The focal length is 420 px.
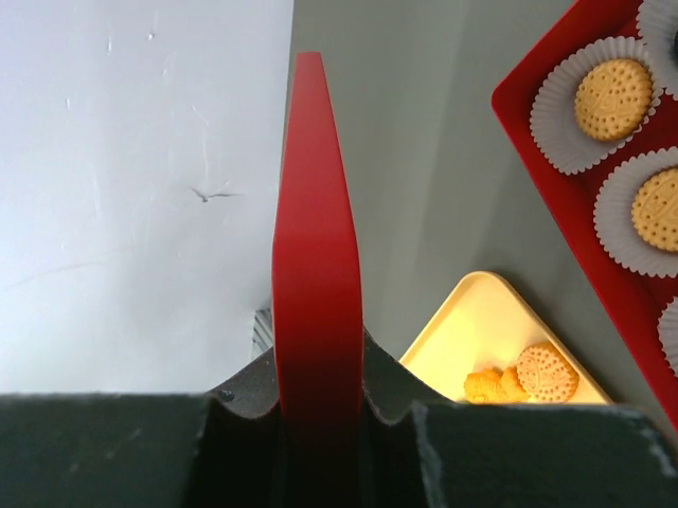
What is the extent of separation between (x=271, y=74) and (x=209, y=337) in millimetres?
537

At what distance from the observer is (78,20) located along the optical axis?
0.558 m

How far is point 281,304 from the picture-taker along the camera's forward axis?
60 millimetres

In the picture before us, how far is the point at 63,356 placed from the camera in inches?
29.14

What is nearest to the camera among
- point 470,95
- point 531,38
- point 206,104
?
point 531,38

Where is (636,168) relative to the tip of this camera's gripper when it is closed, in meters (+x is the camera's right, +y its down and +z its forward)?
(0.181, -0.073, 0.096)

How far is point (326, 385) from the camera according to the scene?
0.064m

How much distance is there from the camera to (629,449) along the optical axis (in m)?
0.033

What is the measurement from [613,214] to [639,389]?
0.121 metres

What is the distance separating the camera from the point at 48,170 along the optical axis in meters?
0.612

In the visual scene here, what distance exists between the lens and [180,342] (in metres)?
0.851

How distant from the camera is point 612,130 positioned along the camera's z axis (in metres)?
0.257

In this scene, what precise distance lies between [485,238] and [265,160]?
1.684 feet

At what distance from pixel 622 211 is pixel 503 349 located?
6.16 inches

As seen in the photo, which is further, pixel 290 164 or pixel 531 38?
pixel 531 38

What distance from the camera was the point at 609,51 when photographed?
0.826 ft

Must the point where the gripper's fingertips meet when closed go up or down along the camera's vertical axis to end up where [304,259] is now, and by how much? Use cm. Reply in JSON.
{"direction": "up", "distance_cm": 2.0}

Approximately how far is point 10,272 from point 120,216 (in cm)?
18.2

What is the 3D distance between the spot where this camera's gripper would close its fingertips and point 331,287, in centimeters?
8.9

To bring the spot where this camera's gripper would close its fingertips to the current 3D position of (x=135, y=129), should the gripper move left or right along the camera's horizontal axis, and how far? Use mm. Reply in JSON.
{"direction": "left", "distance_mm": 317}

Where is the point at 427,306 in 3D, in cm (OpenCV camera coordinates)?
(9.5, 5.2, 44.5)

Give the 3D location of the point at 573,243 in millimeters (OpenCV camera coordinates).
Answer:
(140, -8, 246)

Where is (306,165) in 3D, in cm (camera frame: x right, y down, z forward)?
(-0.7, -2.0, 8.9)

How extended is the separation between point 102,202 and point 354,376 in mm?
724

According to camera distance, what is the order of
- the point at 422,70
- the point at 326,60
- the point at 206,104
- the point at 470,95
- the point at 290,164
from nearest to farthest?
1. the point at 290,164
2. the point at 470,95
3. the point at 422,70
4. the point at 326,60
5. the point at 206,104

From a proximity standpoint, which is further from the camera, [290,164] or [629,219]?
[629,219]

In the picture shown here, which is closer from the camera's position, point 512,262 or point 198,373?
point 512,262
